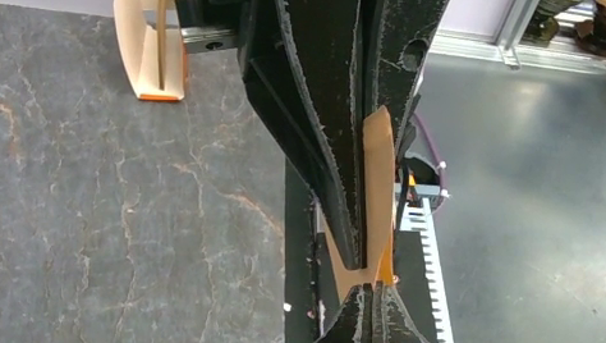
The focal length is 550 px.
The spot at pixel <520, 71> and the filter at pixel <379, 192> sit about 28.4 in from each other.
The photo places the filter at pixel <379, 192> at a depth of 6.6 in.
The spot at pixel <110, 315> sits 19.5 in from the camera.
